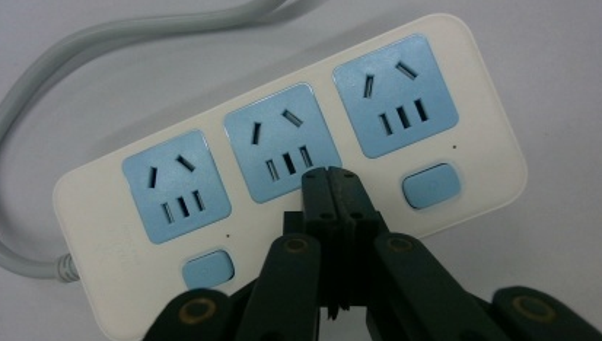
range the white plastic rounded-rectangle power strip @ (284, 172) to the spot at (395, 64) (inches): 2.1
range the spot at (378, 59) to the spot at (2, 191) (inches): 7.3
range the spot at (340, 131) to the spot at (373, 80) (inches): 0.8
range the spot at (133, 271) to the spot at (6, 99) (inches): 4.3
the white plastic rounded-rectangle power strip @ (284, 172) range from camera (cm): 11.1
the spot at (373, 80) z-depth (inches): 4.3
